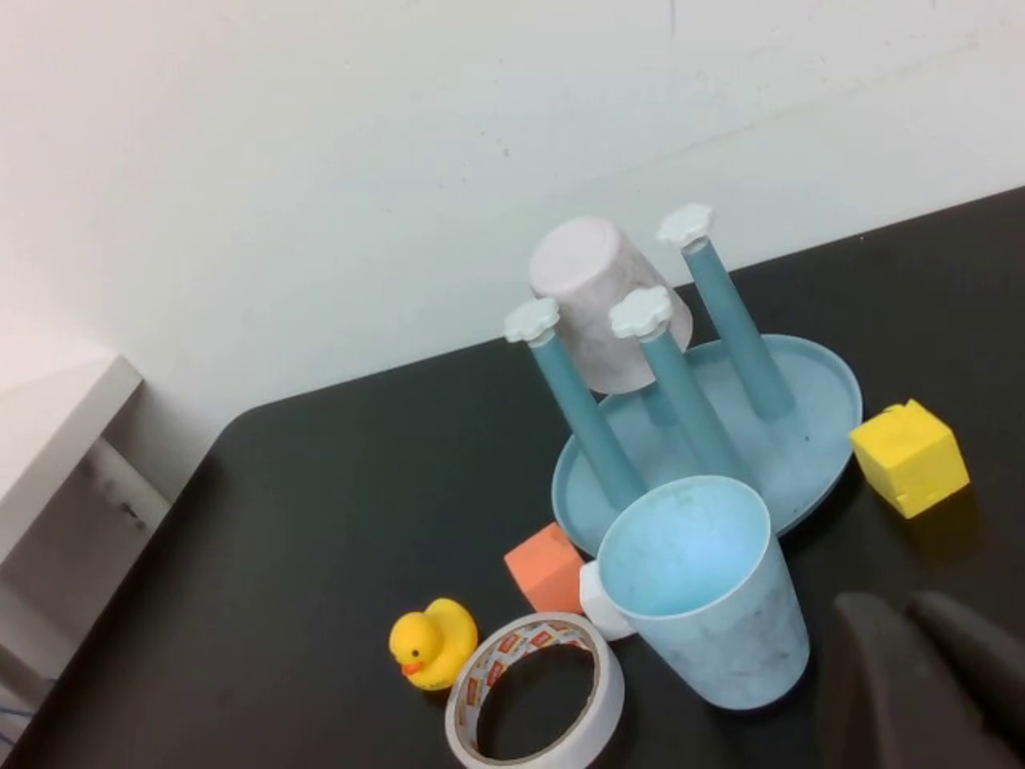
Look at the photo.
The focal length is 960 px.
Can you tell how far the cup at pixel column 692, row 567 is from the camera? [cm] around 42.7 cm
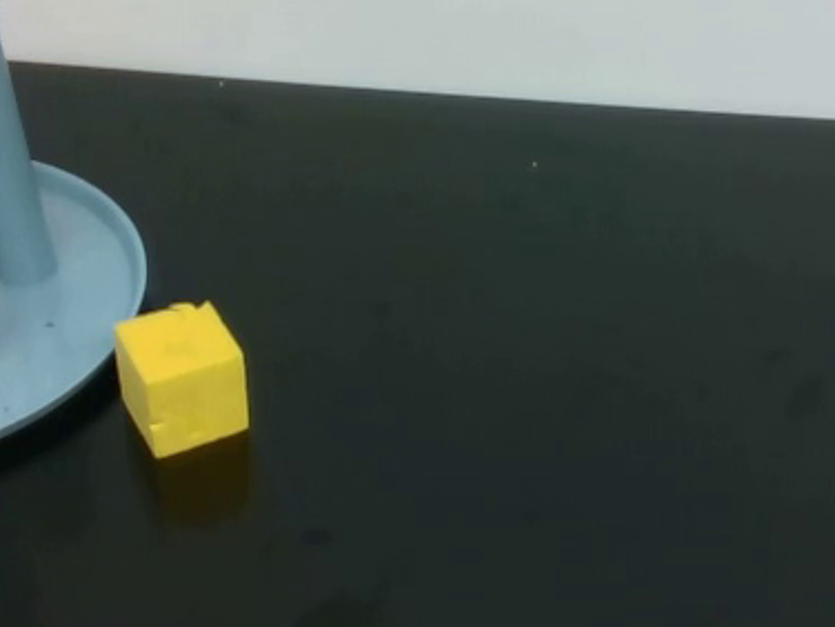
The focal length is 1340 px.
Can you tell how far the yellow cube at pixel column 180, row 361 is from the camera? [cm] around 43.9 cm
